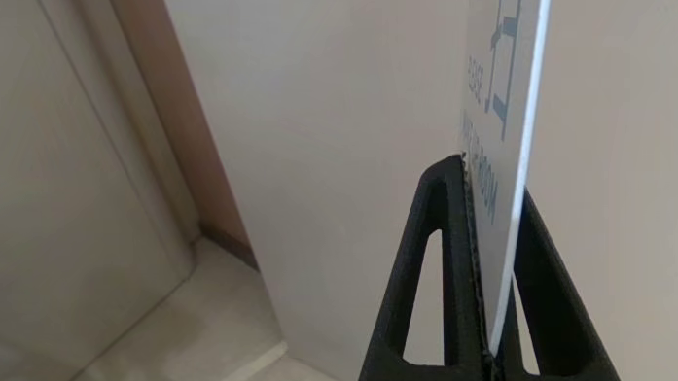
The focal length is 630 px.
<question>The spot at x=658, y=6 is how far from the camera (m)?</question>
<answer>0.32 meters</answer>
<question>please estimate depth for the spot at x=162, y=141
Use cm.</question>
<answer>105 centimeters</answer>
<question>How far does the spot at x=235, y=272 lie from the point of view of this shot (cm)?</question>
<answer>114 centimeters</answer>
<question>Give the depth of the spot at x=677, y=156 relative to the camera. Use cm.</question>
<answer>37 centimeters</answer>
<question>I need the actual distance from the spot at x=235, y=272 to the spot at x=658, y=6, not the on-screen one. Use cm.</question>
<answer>92 centimeters</answer>
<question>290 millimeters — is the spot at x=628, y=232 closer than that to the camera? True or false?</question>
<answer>False</answer>
